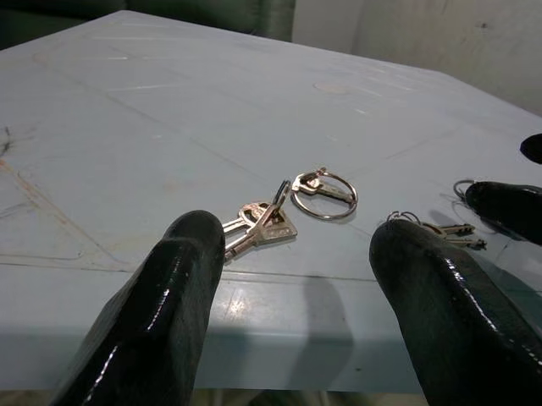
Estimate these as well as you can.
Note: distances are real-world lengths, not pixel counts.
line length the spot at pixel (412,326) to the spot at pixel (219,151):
7.4in
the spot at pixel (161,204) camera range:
7.1in
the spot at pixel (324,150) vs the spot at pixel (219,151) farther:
the spot at pixel (324,150)
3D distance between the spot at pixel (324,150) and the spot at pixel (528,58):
32.3in
